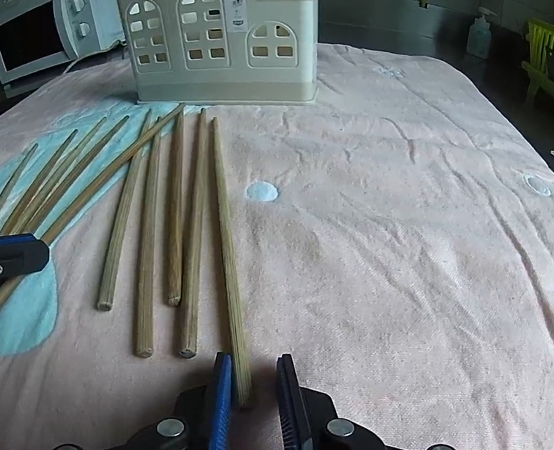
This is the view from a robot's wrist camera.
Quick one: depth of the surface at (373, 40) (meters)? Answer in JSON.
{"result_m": 0.726}
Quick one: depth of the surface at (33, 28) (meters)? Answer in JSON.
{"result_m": 0.663}
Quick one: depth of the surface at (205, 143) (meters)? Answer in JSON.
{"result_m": 0.253}
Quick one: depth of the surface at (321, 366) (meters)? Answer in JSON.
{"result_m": 0.123}
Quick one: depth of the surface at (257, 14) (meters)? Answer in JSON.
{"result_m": 0.257}
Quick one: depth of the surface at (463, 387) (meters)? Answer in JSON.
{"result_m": 0.113}
